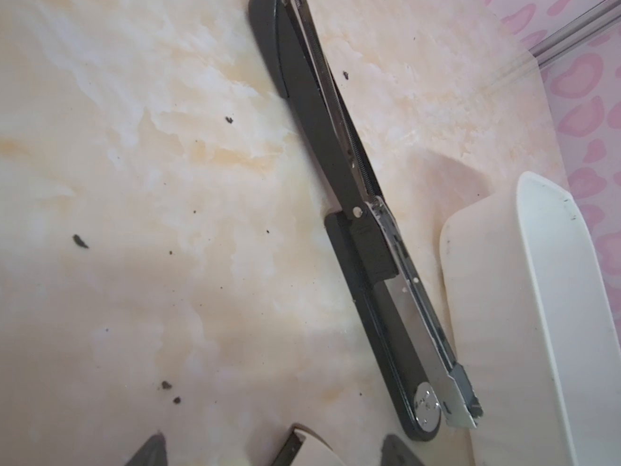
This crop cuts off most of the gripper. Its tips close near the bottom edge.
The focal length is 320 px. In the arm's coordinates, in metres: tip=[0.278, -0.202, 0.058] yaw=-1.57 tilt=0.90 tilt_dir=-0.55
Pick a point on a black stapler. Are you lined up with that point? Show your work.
Black stapler: pixel (369, 235)
Going straight down, the gripper lands at: (201, 427)
Error right in the image ≈ 0.088 m
Error up in the image ≈ 0.093 m
Image right, in the arm's axes = (cos(yaw), sin(yaw)) = (cos(-1.57), sin(-1.57)) = (0.001, -1.000)
Image up, in the arm's axes = (-sin(yaw), cos(yaw)) = (1.000, 0.001)
Move = error right · image right + error up · image up = 0.088 · (0.001, -1.000) + 0.093 · (1.000, 0.001) = (0.093, -0.088) m
Goal = tip + move = (0.278, -0.202) + (0.093, -0.088) = (0.371, -0.290) m
Distance to move = √(0.093² + (-0.088)²) = 0.128 m
Lined up (within 0.02 m)? 0.128 ≥ 0.02, so no
